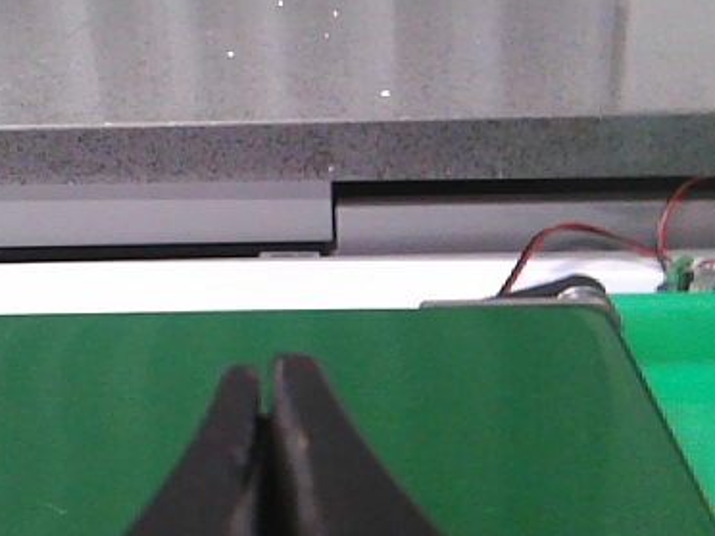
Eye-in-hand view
The Euclidean distance from the surface at (331, 108) to the surface at (123, 404) measures 27.0cm.
Between the surface at (612, 527) and the surface at (331, 108), the one lying at greater depth is the surface at (331, 108).
The Euclidean distance from the surface at (612, 527) to the surface at (575, 402) measures 6.0cm.
Relative to the camera, the surface at (512, 412) sits at a depth of 33.8cm.
